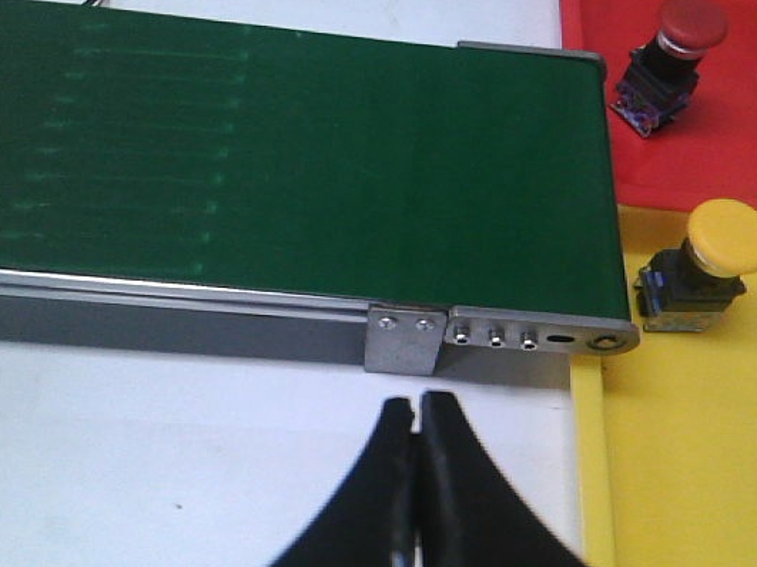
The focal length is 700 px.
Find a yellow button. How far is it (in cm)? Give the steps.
Location: (732, 238)
Endpoints: (721, 198), (740, 274)
Size in the image = sqrt((740 - 721)^2 + (274 - 198)^2) = 78 px
Real size: about 3.6 cm
Distance from the camera = focal length * real size / size in the image = 700 * 3.6 / 78 = 32.3 cm
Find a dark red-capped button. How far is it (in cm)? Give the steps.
Location: (694, 22)
Endpoints: (662, 22), (726, 22)
Size in the image = 726 - 662 = 64 px
Real size: about 3.4 cm
Distance from the camera = focal length * real size / size in the image = 700 * 3.4 / 64 = 37.2 cm
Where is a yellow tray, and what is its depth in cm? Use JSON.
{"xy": [729, 477], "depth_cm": 32.8}
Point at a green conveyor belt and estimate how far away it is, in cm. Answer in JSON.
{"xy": [146, 146], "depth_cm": 30.8}
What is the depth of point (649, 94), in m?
0.41
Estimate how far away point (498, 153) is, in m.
0.33
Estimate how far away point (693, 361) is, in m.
0.36
